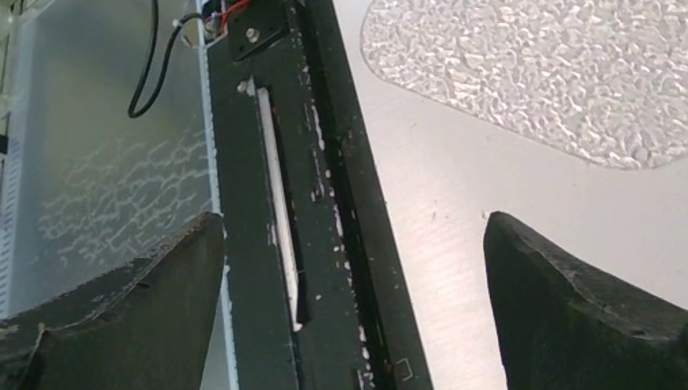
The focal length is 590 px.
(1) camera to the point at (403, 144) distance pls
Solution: 45.3 cm
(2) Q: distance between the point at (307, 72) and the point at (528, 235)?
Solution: 43.0 cm
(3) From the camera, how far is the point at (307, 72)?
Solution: 52.9 cm
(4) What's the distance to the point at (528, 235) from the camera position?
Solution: 12.2 cm
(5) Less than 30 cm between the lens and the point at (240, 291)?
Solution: Nope
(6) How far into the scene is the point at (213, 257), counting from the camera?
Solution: 13.9 cm
